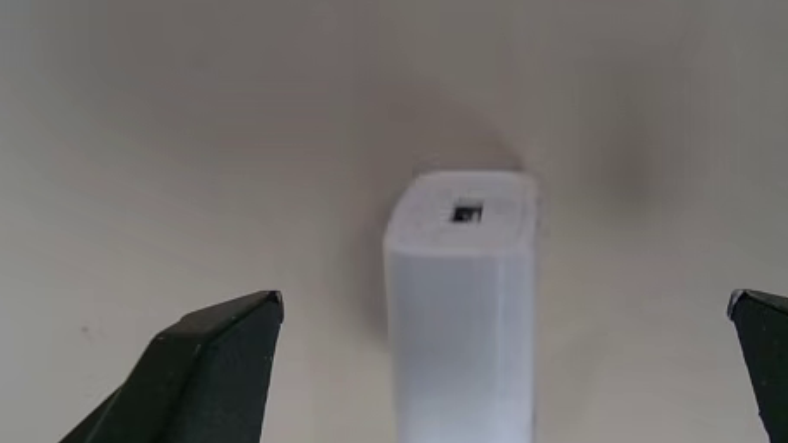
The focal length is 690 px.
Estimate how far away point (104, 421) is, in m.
0.066
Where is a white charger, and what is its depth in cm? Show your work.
Pixel: (463, 334)
Edges: (388, 337), (534, 340)
Apparent span = sqrt((534 - 388)^2 + (340 - 337)^2) = 146 px
True span ≈ 2.4 cm
Distance from the camera = focal length * true span / apparent span = 690 * 2.4 / 146 = 11.3 cm
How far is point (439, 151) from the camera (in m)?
0.130
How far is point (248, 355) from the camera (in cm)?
8.8
